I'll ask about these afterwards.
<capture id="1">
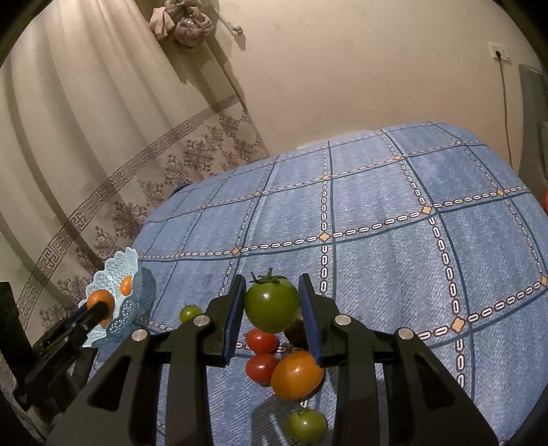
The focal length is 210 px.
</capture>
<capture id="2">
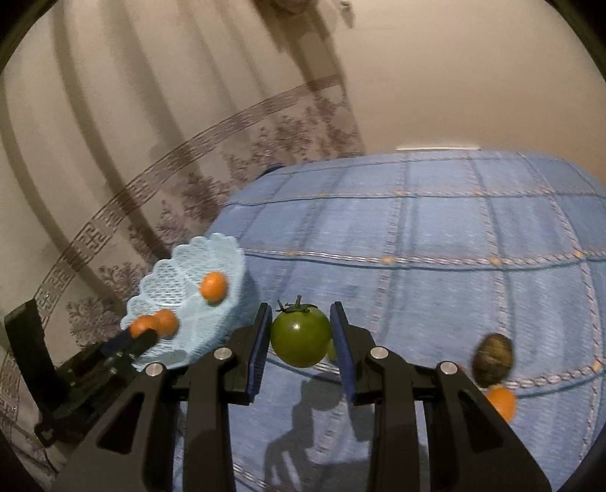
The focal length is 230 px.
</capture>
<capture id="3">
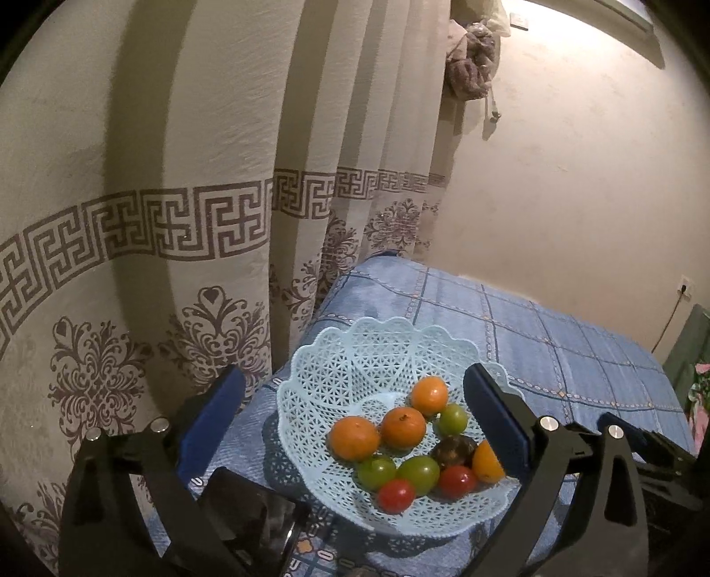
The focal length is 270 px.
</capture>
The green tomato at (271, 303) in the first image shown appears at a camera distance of 11 cm.
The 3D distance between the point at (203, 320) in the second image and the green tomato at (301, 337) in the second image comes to 22 cm.
